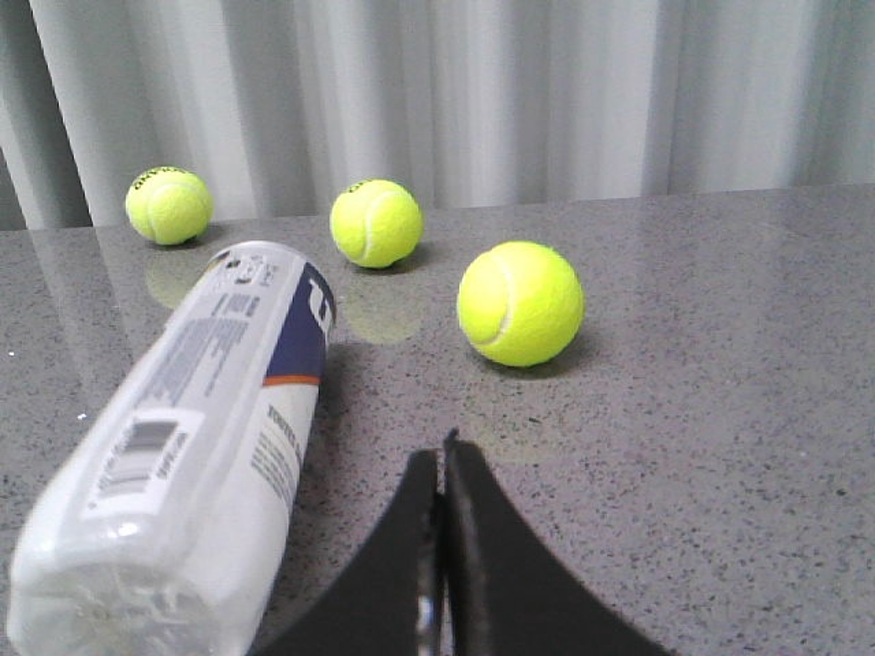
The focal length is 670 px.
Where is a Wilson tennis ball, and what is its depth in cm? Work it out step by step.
Location: (375, 215)
Edges: (337, 244), (415, 201)
Apparent size = sqrt((415 - 337)^2 + (244 - 201)^2) = 89 px
Actual size ≈ 6.4 cm
Depth = focal length * actual size / apparent size = 670 * 6.4 / 89 = 48.2 cm
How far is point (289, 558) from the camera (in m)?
0.245
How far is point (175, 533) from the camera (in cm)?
18.0
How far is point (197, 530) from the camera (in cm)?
18.4
